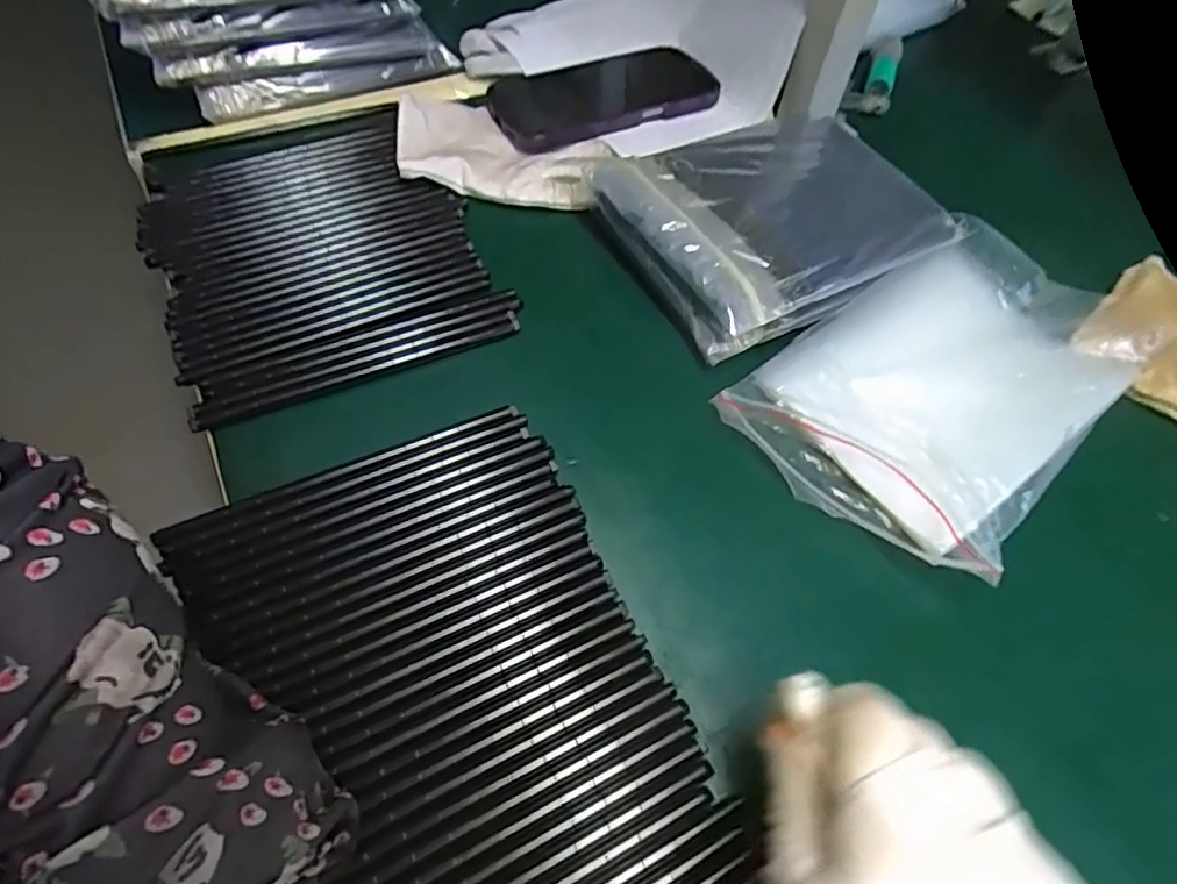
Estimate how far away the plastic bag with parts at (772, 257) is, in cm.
41.4
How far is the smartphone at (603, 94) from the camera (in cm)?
50.1
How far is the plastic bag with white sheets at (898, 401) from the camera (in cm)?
36.5
